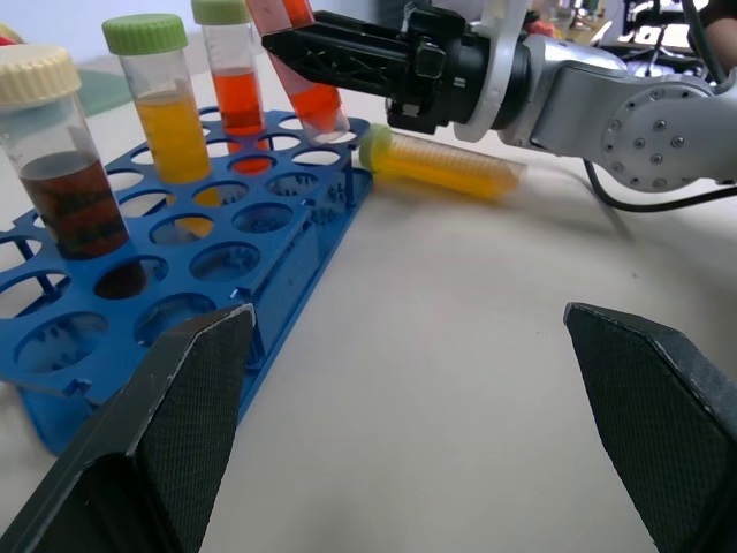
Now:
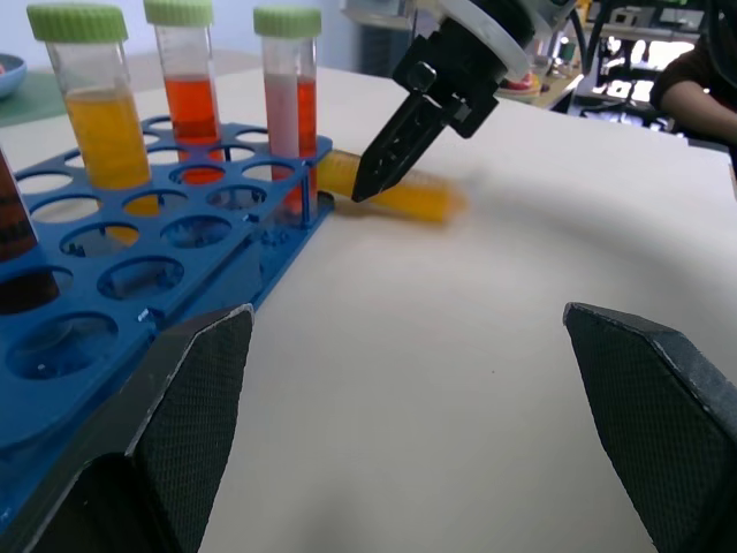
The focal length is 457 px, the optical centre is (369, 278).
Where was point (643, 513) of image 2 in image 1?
on the gripper
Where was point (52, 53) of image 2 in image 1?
[124, 64]
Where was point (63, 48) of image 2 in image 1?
[134, 59]
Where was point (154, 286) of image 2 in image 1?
[234, 268]
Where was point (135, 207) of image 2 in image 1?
[203, 199]
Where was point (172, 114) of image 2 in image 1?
[220, 106]
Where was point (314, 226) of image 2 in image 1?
[358, 204]
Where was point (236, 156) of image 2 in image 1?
[280, 144]
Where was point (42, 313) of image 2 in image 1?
[149, 297]
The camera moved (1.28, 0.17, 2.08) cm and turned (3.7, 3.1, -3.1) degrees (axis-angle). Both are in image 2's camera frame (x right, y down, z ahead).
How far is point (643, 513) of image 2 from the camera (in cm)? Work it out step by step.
In image 1: it moves with the camera, so can't triangulate
Depth by eye ≈ 7.4 cm
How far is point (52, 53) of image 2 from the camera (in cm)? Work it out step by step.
In image 1: (124, 64)
Lens distortion: small
Without the rotation = (124, 64) rotated by (-3.7, -3.1, 3.1) degrees = (110, 80)
Shift in x = 110 - 52 = 58 px
Pixels from centre = 110 - 369 = -259 px
Depth = (focal length × move right - pixels from centre × move ahead) / shift = (457 × 1.28 - (-259) × 2.08) / 58 = (584.96 - (-538.72)) / 58 = 1123.68 / 58 = 19.4 cm
